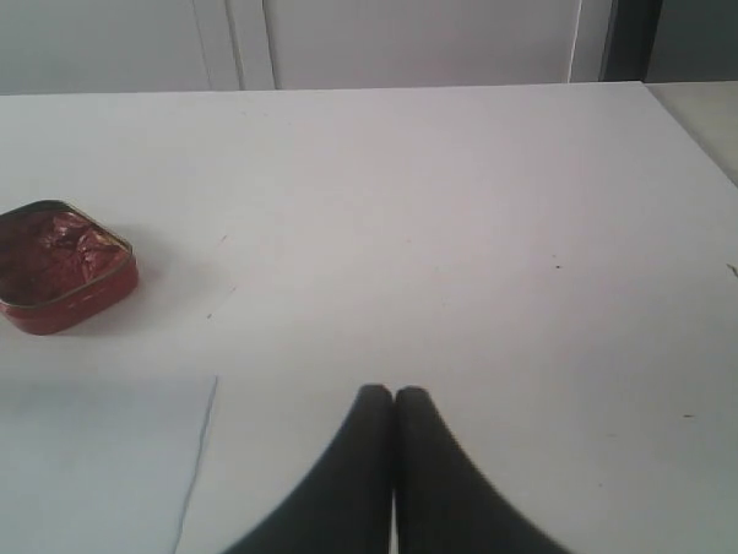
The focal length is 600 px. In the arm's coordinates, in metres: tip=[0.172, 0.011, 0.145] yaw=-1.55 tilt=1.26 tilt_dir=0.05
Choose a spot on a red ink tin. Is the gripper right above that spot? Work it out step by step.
Red ink tin: pixel (58, 265)
Going straight down, the gripper lands: below the image
Offset right in the image ≈ -0.233 m
Offset up in the image ≈ 0.251 m
Image right, in the arm's axes = (cos(yaw), sin(yaw)) = (cos(-1.55), sin(-1.55)) = (0.021, -1.000)
Image up, in the arm's axes = (-sin(yaw), cos(yaw)) = (1.000, 0.021)
Move = offset right · image right + offset up · image up = -0.233 · (0.021, -1.000) + 0.251 · (1.000, 0.021) = (0.246, 0.238) m
New position = tip + move = (0.172, 0.011) + (0.246, 0.238) = (0.418, 0.249) m
Distance to move = √(0.246² + 0.238²) = 0.342 m
Lined up (within 0.02 m)? 0.342 ≥ 0.02, so no
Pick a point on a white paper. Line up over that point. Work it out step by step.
White paper: pixel (86, 477)
Going straight down, the gripper lands: below the image
Offset right in the image ≈ -0.156 m
Offset up in the image ≈ 0.095 m
Image right, in the arm's axes = (cos(yaw), sin(yaw)) = (cos(-1.55), sin(-1.55)) = (0.021, -1.000)
Image up, in the arm's axes = (-sin(yaw), cos(yaw)) = (1.000, 0.021)
Move = offset right · image right + offset up · image up = -0.156 · (0.021, -1.000) + 0.095 · (1.000, 0.021) = (0.092, 0.158) m
New position = tip + move = (0.172, 0.011) + (0.092, 0.158) = (0.264, 0.169) m
Distance to move = √(0.092² + 0.158²) = 0.183 m
Lined up to begin with (within 0.02 m)? 0.183 ≥ 0.02, so no
